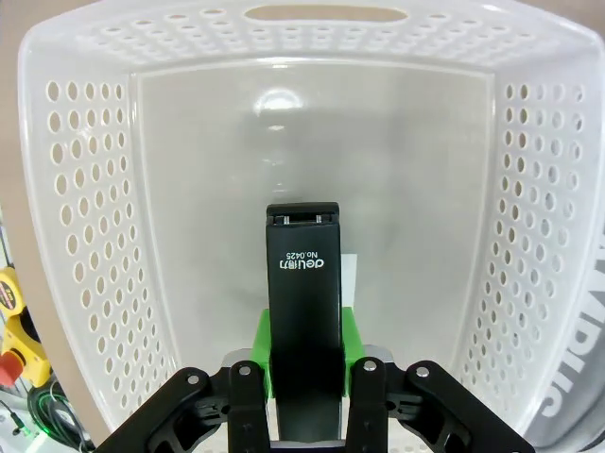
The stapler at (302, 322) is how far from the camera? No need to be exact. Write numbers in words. twelve centimetres
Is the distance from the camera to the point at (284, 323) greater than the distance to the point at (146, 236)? no
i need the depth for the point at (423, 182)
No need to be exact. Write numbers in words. seventeen centimetres
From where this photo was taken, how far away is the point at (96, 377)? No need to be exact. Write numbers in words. thirteen centimetres
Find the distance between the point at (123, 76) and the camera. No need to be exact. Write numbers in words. fourteen centimetres
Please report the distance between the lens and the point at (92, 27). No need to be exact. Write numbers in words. nine centimetres
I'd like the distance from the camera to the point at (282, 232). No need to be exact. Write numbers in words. twelve centimetres
